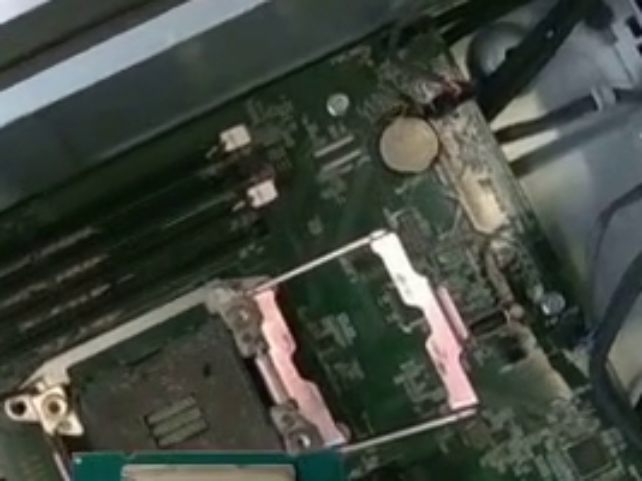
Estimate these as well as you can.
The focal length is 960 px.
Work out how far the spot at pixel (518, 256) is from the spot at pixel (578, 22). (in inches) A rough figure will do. 3 in
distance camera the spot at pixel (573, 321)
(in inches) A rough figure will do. 14 in
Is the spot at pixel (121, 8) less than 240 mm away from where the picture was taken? yep
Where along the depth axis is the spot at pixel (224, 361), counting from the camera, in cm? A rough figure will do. 33 cm
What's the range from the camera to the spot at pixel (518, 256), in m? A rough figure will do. 0.35 m
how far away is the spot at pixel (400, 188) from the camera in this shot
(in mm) 342 mm
